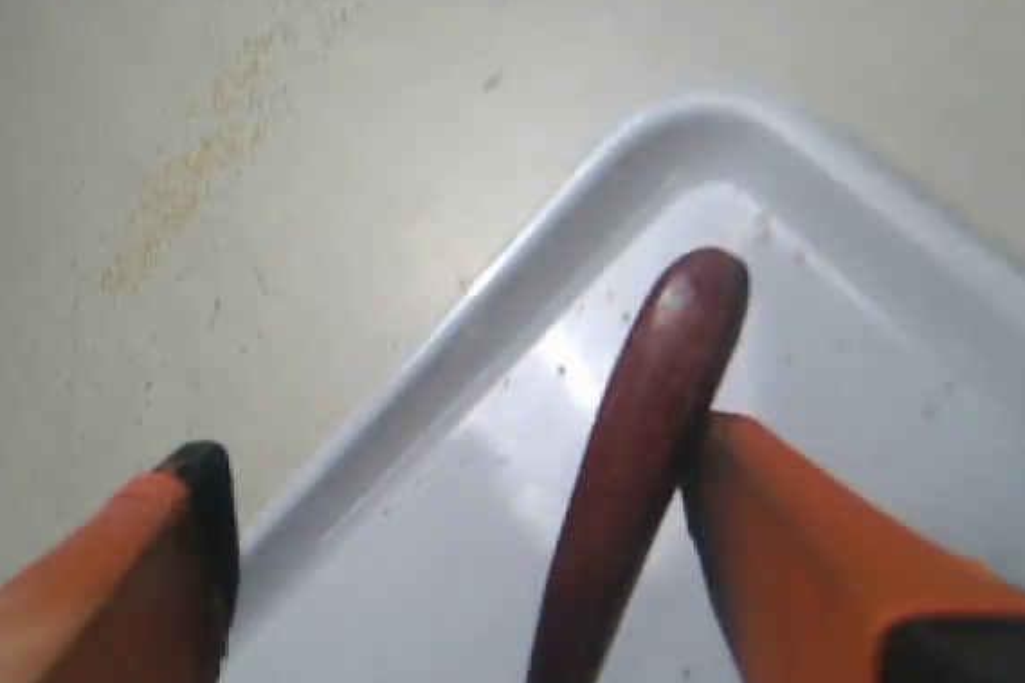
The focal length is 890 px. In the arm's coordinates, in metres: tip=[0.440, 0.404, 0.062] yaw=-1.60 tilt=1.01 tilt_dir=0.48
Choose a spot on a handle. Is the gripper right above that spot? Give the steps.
Handle: at (681, 341)
Spot straight below the gripper: (696, 576)
Gap right in the picture ~ 0.035 m
Gap up in the picture ~ 0.014 m
Picture right, in the arm's axes = (cos(yaw), sin(yaw)) = (cos(-1.60), sin(-1.60)) = (-0.029, -1.000)
Picture up, in the arm's axes = (-sin(yaw), cos(yaw)) = (1.000, -0.029)
Move = gap right * picture right + gap up * picture up = 0.035 * (-0.029, -1.000) + 0.014 * (1.000, -0.029) = (0.013, -0.035) m
Target = tip + move = (0.440, 0.404) + (0.013, -0.035) = (0.453, 0.369) m
Length of the move = sqrt(0.013**2 + (-0.035)**2) = 0.037 m
Lined up (within 0.02 m)? 0.037 >= 0.02, so no
